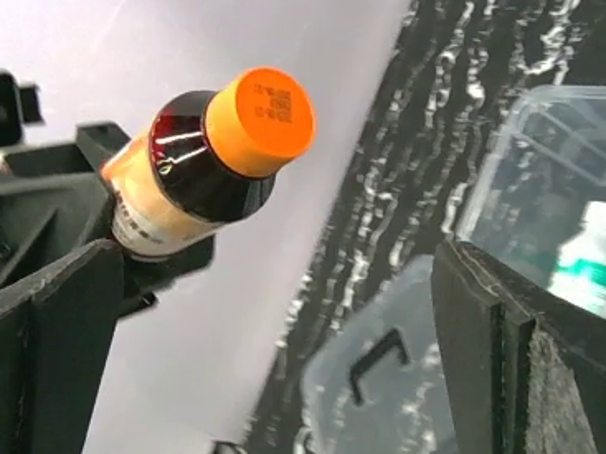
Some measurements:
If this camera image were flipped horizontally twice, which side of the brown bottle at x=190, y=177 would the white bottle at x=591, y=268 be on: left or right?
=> right
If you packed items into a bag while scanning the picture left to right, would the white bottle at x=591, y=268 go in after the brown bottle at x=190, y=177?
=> yes
